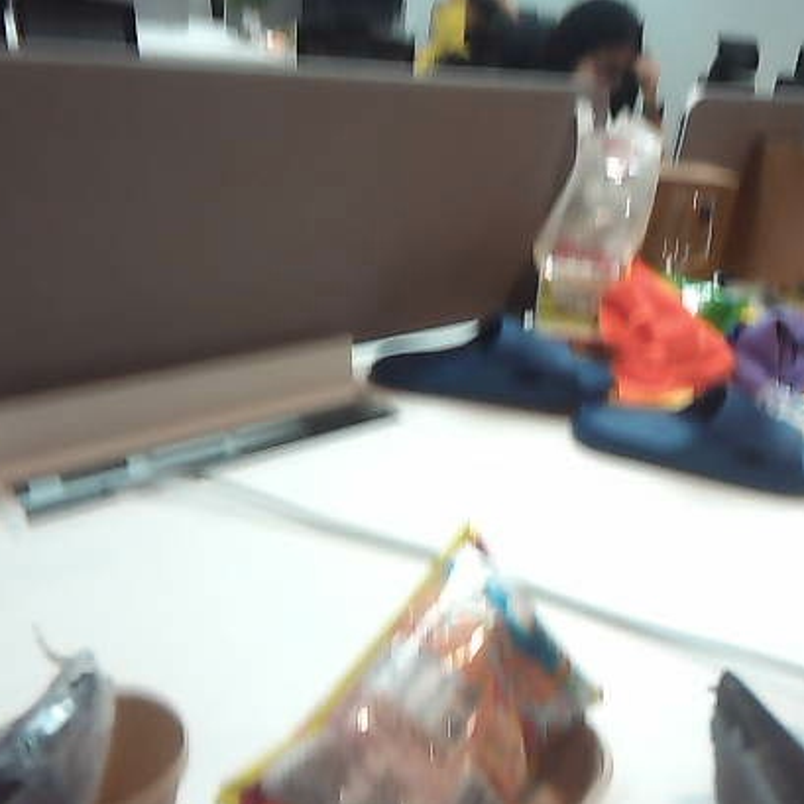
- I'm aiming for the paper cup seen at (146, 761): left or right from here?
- With the gripper as reference, the paper cup seen at (146, 761) sits to the left.
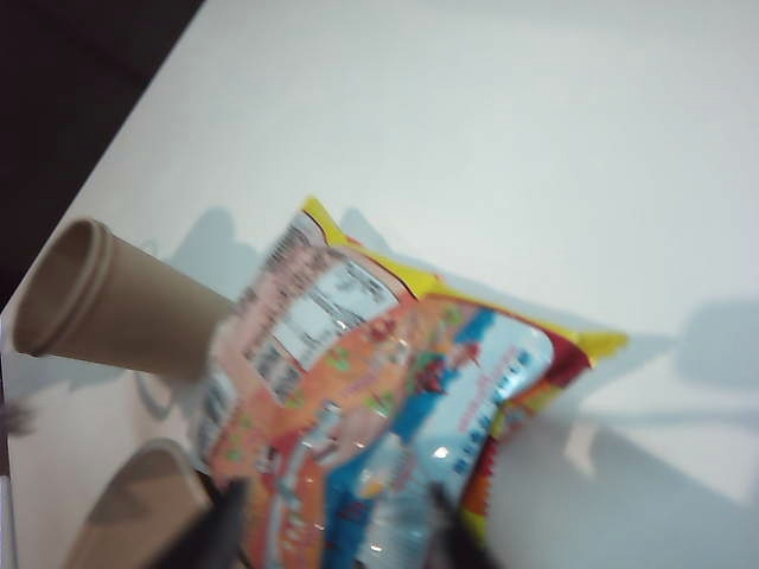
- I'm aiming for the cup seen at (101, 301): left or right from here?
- With the gripper as reference, the cup seen at (101, 301) sits to the left.
